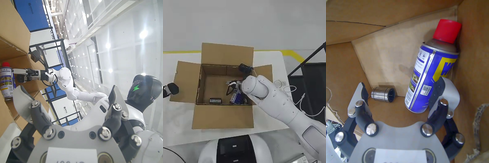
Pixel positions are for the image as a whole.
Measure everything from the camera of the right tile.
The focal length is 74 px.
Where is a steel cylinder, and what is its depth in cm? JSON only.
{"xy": [382, 94], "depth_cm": 24.4}
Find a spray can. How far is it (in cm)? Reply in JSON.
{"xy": [429, 74], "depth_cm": 12.2}
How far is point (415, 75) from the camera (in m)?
0.144
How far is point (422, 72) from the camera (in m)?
0.127
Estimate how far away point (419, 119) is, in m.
0.180
